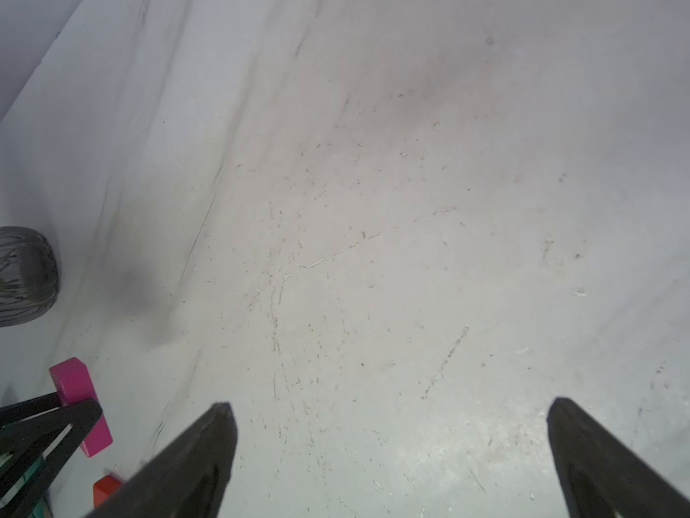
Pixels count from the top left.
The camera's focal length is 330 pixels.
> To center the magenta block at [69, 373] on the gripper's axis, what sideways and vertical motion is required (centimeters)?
left: 22.2 centimeters; down: 9.7 centimeters
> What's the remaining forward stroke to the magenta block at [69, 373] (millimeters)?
100 millimeters
